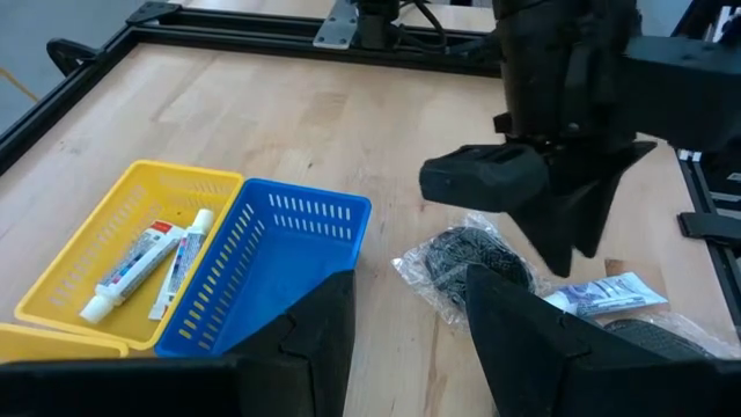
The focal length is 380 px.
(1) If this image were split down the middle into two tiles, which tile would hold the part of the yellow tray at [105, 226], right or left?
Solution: left
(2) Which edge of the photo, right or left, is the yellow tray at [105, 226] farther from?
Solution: right
